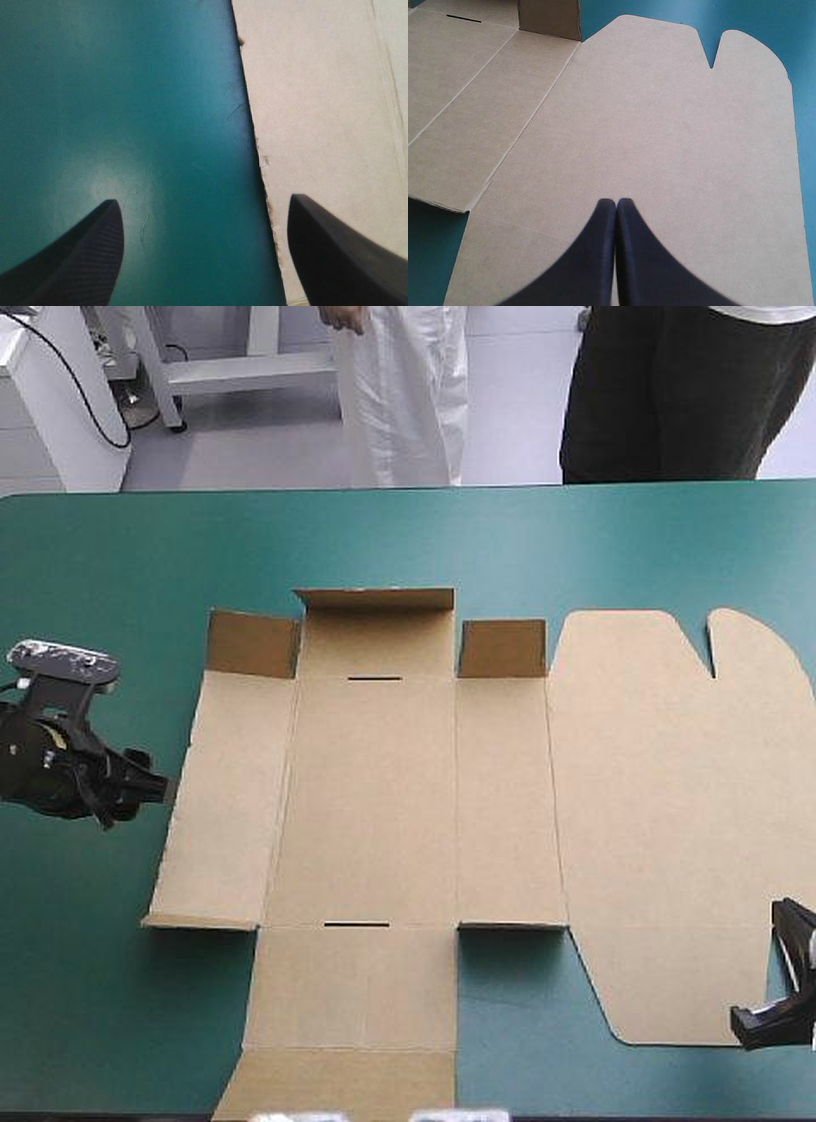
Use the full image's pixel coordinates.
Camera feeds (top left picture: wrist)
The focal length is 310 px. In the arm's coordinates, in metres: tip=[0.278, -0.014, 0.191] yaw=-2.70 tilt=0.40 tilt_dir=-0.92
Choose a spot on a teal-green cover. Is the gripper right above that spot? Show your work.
Teal-green cover: at (128, 95)
Where the gripper would land: (217, 182)
Offset right in the picture ≈ -0.069 m
Offset up in the picture ≈ 0.069 m
Picture right, in the arm's axes = (cos(yaw), sin(yaw)) = (cos(-2.70), sin(-2.70)) = (-0.904, -0.427)
Picture up, in the arm's axes = (-sin(yaw), cos(yaw)) = (0.427, -0.904)
Move = offset right * picture right + offset up * picture up = -0.069 * (-0.904, -0.427) + 0.069 * (0.427, -0.904) = (0.092, -0.033) m
Target = tip + move = (0.278, -0.014) + (0.092, -0.033) = (0.370, -0.047) m
Distance to move = sqrt(0.092^2 + (-0.033)^2) = 0.098 m
Lined up (within 0.02 m)? 0.098 >= 0.02, so no
